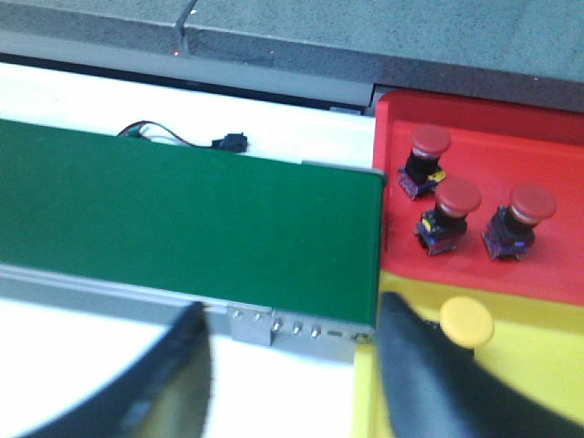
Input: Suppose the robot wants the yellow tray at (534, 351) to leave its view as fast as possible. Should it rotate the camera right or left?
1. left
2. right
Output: 1
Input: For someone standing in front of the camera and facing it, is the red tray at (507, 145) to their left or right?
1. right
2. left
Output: 2
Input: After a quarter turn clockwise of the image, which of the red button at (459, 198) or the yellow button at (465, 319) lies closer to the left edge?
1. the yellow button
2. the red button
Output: 1
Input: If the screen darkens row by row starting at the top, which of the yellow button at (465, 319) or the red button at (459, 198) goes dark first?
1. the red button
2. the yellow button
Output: 1
